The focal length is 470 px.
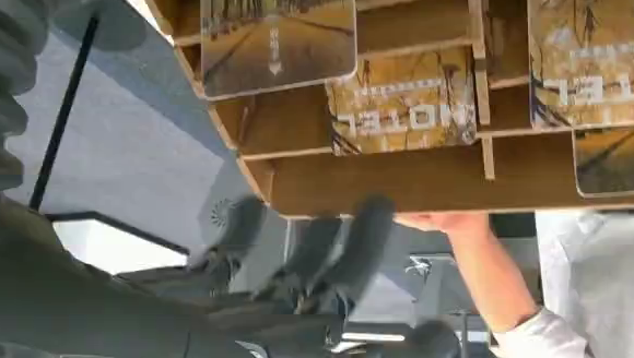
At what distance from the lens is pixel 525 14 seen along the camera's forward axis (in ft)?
0.504

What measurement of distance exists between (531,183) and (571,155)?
18 mm

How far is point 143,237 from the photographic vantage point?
2213 mm

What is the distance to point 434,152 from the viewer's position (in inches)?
7.96

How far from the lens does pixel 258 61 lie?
0.160 m

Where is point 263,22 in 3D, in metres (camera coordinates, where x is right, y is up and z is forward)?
(-0.017, 0.051, 0.160)

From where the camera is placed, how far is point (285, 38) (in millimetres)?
156

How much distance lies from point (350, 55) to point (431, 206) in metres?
0.078

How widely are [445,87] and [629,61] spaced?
0.056 metres

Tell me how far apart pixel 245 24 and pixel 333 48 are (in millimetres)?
34

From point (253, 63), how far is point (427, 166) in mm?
86

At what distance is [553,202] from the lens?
0.571 ft

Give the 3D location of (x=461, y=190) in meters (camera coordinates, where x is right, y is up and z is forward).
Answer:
(0.059, -0.005, 0.191)

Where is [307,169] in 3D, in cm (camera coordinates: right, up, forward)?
(-0.4, 0.4, 22.6)

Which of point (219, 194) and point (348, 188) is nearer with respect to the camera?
point (348, 188)

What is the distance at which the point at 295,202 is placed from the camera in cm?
22.2

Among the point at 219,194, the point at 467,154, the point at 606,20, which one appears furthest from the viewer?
the point at 219,194

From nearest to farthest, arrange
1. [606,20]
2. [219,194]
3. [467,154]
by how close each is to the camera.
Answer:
[606,20]
[467,154]
[219,194]

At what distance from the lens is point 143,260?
2.177m

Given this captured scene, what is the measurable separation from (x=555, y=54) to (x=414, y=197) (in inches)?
3.12

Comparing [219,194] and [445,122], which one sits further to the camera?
[219,194]

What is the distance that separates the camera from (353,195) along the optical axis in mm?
212
